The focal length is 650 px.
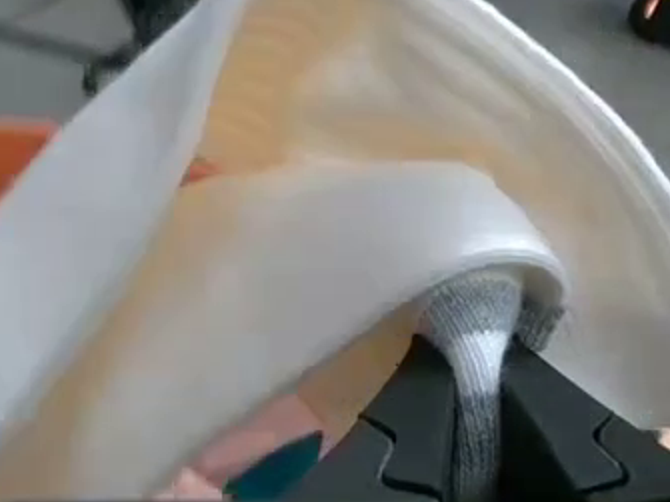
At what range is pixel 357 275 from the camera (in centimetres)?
10.0

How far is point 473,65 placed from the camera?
0.349ft

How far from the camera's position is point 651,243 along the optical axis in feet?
0.351

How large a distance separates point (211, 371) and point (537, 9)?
2891mm

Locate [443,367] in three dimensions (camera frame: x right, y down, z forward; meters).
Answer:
(0.015, 0.016, 0.089)

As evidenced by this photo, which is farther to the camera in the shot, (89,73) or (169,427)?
(89,73)

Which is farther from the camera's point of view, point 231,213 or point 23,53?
point 23,53

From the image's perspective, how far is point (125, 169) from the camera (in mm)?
109

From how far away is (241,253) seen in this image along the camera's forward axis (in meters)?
0.113

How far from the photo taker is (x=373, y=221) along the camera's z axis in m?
0.103

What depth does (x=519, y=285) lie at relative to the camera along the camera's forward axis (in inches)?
3.93

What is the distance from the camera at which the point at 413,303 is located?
9.8cm

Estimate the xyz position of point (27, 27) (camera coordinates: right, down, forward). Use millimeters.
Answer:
(-767, -564, 1714)

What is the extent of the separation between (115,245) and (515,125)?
0.225 feet

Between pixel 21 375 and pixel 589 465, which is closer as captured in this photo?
pixel 589 465

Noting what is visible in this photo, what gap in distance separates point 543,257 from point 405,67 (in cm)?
4.0

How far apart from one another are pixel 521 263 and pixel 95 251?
0.067 meters

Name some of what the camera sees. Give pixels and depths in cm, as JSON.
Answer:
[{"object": "soft white fabric cloth", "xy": [361, 227], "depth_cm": 10.3}]
